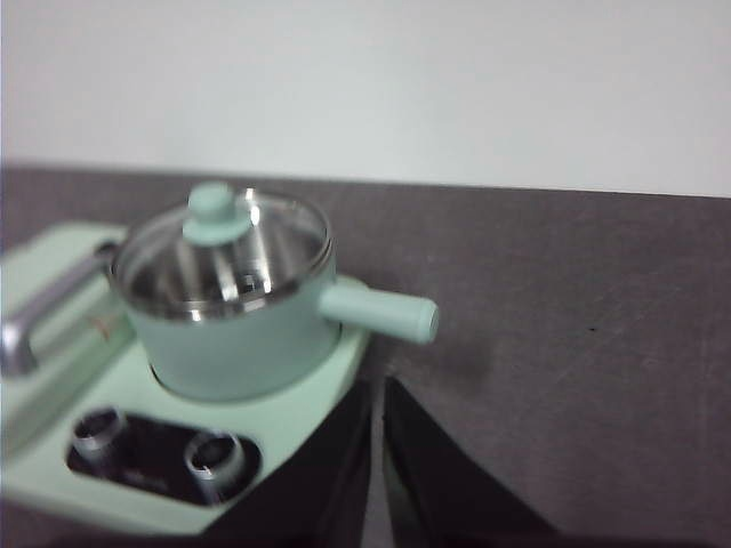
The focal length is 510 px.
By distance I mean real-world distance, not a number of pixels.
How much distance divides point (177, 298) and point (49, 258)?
0.164m

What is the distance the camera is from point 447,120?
0.716 m

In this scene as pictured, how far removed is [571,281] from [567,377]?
5.59 inches

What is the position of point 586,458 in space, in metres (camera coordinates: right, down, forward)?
(0.155, 0.136, 0.378)

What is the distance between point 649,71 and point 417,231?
0.336m

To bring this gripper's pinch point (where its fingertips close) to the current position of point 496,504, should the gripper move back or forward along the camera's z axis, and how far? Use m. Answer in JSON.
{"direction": "back", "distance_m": 0.051}

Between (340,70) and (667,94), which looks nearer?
(667,94)

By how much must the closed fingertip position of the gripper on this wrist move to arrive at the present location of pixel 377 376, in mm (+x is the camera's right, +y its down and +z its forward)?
(2, 62, 331)

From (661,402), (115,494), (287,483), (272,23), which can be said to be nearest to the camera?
(287,483)

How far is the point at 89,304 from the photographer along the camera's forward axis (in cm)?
41.0

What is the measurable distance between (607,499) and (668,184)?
1.600 feet

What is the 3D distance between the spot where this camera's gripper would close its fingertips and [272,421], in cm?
25.0

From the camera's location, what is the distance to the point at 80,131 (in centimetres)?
88.4

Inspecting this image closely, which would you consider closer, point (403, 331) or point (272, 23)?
point (403, 331)

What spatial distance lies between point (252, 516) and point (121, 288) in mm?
321

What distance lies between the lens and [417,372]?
17.93 inches

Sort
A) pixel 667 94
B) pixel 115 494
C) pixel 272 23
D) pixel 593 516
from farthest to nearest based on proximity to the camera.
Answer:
pixel 272 23 → pixel 667 94 → pixel 593 516 → pixel 115 494

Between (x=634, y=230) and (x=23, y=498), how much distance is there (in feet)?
2.109

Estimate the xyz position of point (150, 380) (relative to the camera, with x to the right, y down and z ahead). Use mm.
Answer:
(-169, 82, 389)

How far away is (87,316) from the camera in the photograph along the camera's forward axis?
1.316 feet

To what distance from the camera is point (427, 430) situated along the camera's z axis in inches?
3.69

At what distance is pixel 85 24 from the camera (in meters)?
0.774

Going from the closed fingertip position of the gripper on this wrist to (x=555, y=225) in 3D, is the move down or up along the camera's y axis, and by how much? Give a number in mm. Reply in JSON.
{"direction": "up", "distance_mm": 88}

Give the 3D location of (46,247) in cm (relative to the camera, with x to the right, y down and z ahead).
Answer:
(-31.9, -2.4, 50.3)

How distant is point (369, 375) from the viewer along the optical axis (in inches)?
17.95

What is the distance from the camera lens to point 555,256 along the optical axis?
58.8cm

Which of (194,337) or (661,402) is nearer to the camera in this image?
(194,337)
